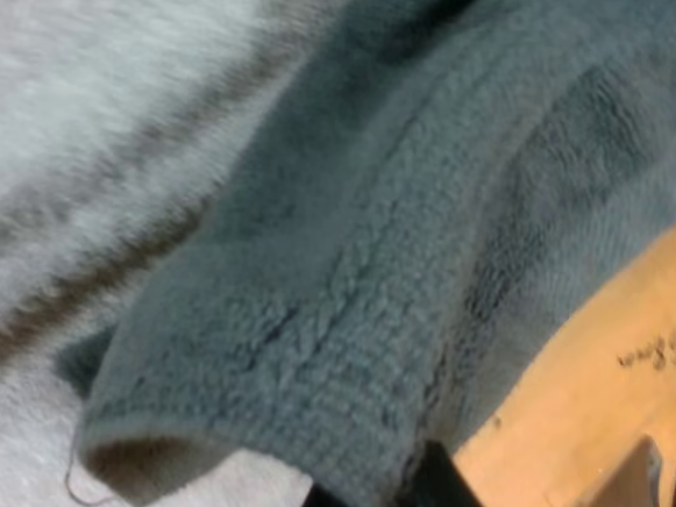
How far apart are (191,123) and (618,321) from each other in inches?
9.46

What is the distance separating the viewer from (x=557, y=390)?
1.150ft

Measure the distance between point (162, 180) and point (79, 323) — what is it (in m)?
0.05

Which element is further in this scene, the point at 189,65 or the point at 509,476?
the point at 509,476

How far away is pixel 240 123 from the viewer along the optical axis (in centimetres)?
24.7

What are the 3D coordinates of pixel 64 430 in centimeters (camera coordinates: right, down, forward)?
(-9.1, 5.9, 23.9)

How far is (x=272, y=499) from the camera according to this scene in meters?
0.28

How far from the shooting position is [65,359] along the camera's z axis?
234mm

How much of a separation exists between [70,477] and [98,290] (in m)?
0.07

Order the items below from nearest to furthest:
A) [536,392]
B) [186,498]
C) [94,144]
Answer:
[94,144] → [186,498] → [536,392]

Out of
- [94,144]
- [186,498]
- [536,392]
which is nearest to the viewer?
[94,144]

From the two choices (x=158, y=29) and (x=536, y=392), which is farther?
(x=536, y=392)

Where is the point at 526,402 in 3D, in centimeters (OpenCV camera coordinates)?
(9.1, 7.3, 34.2)

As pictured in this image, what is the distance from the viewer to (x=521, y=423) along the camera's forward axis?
13.52 inches

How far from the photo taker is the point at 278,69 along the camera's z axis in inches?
9.83

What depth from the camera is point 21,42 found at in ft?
0.70

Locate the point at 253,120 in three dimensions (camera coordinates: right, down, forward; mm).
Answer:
(-29, -46, 248)

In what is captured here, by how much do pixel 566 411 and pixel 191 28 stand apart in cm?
25.5

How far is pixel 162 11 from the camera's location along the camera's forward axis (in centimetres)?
23.1

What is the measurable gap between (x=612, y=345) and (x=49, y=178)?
0.915 feet

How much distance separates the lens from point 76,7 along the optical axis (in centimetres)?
21.9

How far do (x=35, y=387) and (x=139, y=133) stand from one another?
0.09 metres

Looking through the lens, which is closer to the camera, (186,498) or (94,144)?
(94,144)
